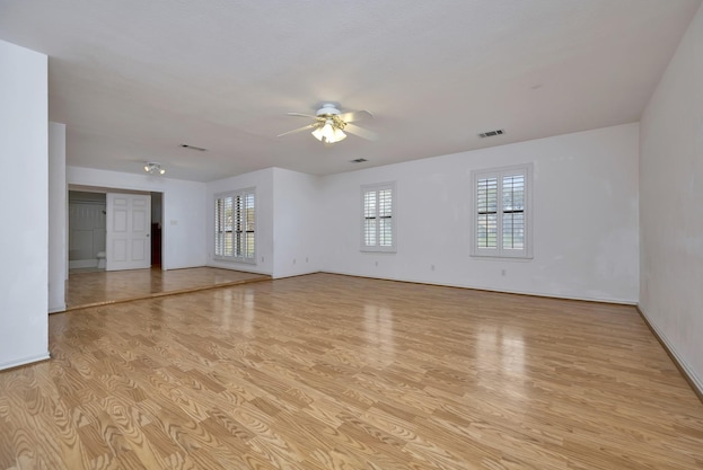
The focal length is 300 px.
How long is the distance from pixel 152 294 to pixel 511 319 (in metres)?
5.56

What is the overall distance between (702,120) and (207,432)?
381cm

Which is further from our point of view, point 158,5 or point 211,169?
point 211,169

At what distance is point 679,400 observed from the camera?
2002mm

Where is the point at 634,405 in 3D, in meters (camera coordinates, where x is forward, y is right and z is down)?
(1.95, 1.82, 1.10)

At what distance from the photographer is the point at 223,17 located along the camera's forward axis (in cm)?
216

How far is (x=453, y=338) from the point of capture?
10.4 ft

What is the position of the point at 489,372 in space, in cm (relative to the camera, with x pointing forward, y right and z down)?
(240, 109, 109)

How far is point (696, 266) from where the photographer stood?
86.4 inches

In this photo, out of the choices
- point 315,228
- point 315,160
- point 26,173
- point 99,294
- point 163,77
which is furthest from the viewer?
point 315,228

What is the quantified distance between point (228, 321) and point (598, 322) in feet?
15.0

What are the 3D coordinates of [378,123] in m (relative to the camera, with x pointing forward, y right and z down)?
(4.30, 0.39, -1.60)

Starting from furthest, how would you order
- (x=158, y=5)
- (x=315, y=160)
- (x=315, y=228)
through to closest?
(x=315, y=228) → (x=315, y=160) → (x=158, y=5)

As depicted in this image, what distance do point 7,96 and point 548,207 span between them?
22.1 feet

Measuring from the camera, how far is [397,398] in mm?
2025

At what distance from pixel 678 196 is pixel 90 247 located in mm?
12835

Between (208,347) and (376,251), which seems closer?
(208,347)

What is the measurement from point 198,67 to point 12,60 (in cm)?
142

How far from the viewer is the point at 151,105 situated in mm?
3677

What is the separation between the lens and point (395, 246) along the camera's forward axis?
6957 mm

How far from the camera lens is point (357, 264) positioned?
7673 millimetres

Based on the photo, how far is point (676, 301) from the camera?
2671mm

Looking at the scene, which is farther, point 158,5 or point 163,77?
point 163,77
